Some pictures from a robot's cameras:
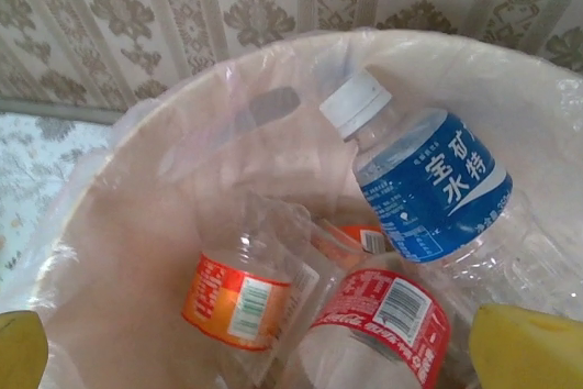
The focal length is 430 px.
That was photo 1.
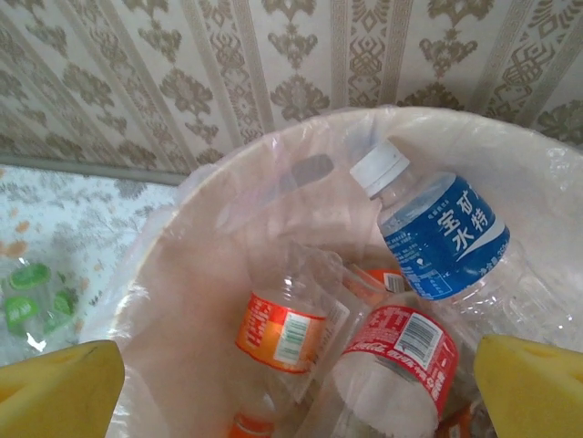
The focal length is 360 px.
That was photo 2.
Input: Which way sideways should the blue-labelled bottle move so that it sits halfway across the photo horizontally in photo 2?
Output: left
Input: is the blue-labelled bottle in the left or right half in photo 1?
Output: right
